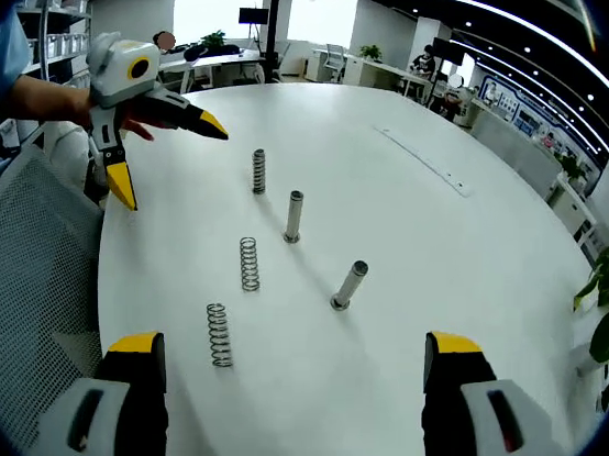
Pixel (295, 39) — depth? Answer: about 335.7cm
Let me know the depth of pixel (172, 263). Answer: about 19.9cm
What distance is pixel (360, 252) from the camera at? Answer: about 24.1cm
Checking: how far is pixel (188, 149) from my camera right now? Answer: about 34.5cm
I'd like the distance from the camera to pixel (181, 148). Answer: about 34.6cm
Give the depth of pixel (298, 62) relative to the camera. Answer: about 373.9cm
how far away is pixel (451, 299) from the camera in this shot Answer: about 21.0cm
